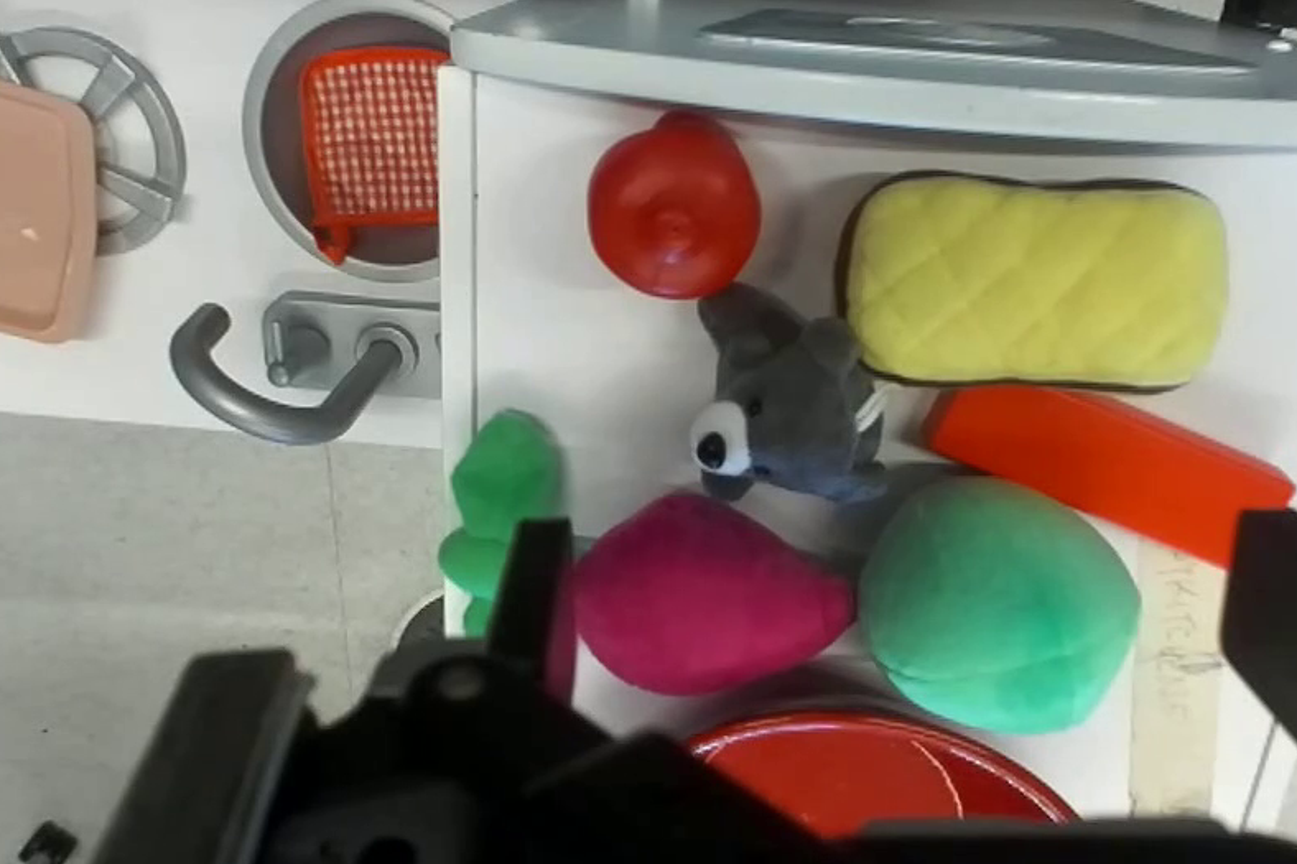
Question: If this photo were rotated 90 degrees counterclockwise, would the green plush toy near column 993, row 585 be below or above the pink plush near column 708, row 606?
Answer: Above.

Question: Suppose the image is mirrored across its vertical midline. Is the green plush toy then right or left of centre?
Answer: Left.

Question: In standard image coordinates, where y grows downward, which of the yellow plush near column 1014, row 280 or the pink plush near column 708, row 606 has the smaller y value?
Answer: The yellow plush.

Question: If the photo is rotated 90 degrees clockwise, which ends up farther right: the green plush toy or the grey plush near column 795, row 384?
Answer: The grey plush.

